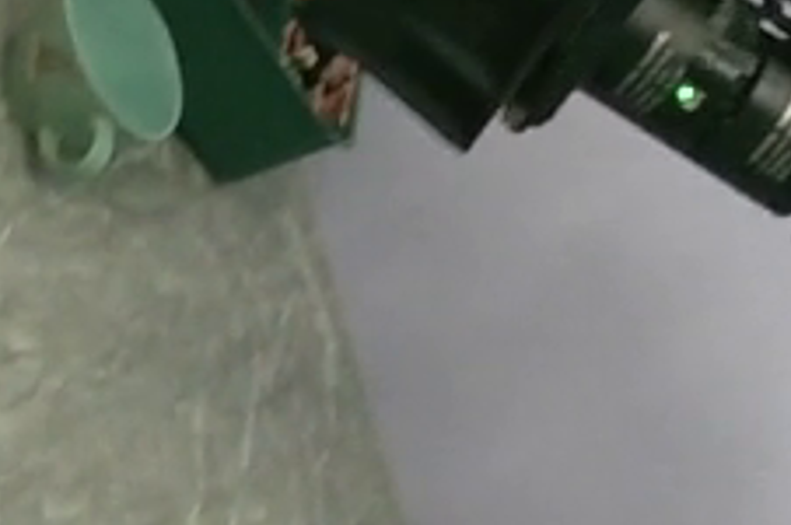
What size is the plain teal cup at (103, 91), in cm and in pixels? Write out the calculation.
Physical span ≈ 8.1 cm
Edges: (46, 1), (142, 152)
Span in the image = √((142 - 46)² + (152 - 1)²) = 179 px
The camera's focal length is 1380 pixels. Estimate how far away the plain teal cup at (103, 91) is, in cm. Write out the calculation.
Depth = focal length × physical span / span in the image = 1380 × 8.1 / 179 = 62.4 cm
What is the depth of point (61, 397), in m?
0.630
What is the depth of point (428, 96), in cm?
50.0
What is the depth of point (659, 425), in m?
0.876
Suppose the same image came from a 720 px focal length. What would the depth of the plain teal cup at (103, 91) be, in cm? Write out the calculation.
Depth = focal length × physical span / span in the image = 720 × 8.1 / 179 = 32.6 cm
